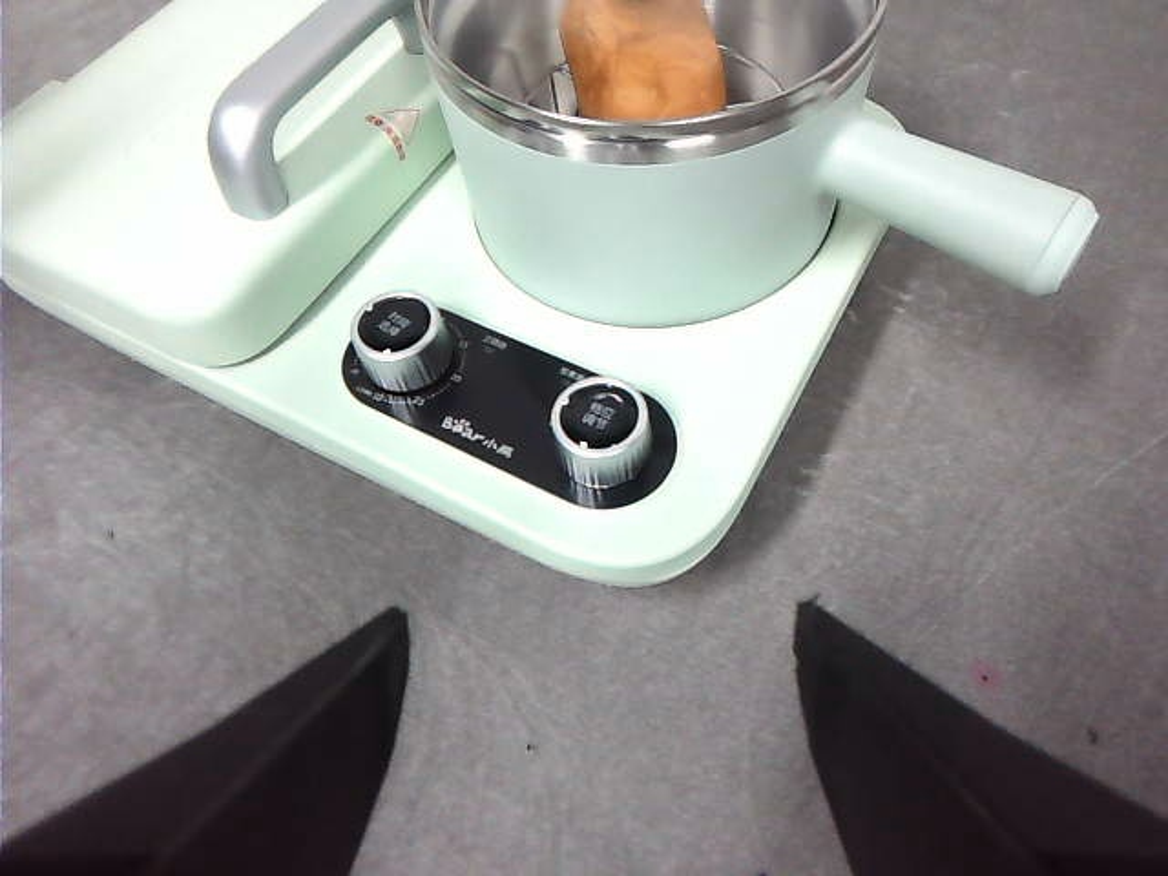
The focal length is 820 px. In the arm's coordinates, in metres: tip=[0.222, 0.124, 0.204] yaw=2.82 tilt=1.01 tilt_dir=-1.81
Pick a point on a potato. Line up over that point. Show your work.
Potato: at (641, 57)
Going straight down, the gripper lands at: (669, 856)
Offset right in the image: about 0.007 m, after correcting for the viewing angle (in raw pixels, the point is left of the landing spot)
Offset up in the image: about 0.215 m
Image right, in the arm's axes = (cos(yaw), sin(yaw)) = (cos(2.82), sin(2.82)) = (-0.949, 0.316)
Image up, in the arm's axes = (-sin(yaw), cos(yaw)) = (-0.316, -0.949)
Move = offset right * image right + offset up * image up = 0.007 * (-0.949, 0.316) + 0.215 * (-0.316, -0.949) = (-0.075, -0.202) m
New position = tip + move = (0.222, 0.124) + (-0.075, -0.202) = (0.147, -0.078) m
Distance to move = sqrt((-0.075)^2 + (-0.202)^2) = 0.215 m
Lined up before the move (within 0.02 m)? 0.215 >= 0.02, so no
